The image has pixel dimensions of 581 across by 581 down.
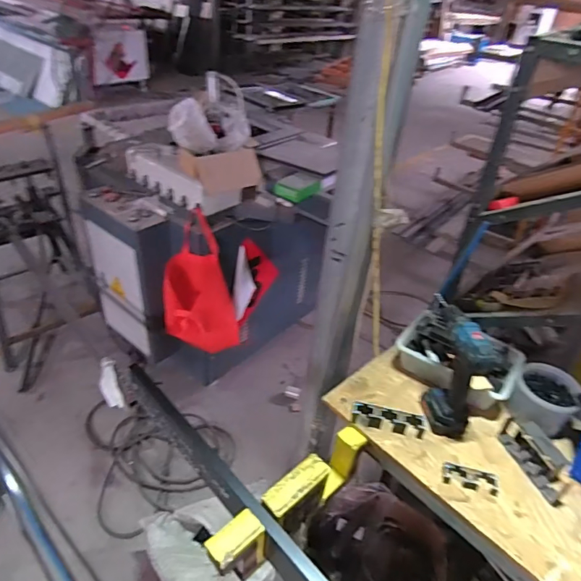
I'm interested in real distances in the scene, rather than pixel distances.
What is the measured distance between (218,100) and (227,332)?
87.1 cm

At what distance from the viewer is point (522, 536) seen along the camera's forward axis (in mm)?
700

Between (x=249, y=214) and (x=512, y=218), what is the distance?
0.932 meters

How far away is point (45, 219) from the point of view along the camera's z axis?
2.118m

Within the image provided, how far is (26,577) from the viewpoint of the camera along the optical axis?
1.412m

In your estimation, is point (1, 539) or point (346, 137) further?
point (1, 539)

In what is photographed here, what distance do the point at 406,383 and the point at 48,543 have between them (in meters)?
1.346

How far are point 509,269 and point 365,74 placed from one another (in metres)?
0.690

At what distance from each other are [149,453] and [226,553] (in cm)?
121.0

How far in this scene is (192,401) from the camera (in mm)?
2031

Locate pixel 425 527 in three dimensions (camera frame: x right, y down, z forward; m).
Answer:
(0.368, 0.646, 1.213)

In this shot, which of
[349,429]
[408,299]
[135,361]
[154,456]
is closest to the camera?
[349,429]

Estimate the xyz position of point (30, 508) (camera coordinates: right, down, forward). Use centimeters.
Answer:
(-92.4, 77.5, 160.3)

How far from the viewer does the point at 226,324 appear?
1601 mm

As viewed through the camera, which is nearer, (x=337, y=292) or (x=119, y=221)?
(x=337, y=292)

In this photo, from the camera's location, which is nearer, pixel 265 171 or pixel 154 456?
pixel 265 171

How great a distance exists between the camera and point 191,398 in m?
2.023

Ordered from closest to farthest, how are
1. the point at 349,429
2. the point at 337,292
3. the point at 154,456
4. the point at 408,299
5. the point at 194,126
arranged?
the point at 349,429 → the point at 337,292 → the point at 194,126 → the point at 154,456 → the point at 408,299

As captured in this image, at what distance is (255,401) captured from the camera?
221.3cm

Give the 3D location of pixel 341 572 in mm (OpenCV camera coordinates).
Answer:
(130, 715, 1131)

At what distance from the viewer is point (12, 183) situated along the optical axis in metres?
2.021

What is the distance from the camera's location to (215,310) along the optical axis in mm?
1543

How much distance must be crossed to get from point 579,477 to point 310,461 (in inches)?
18.58
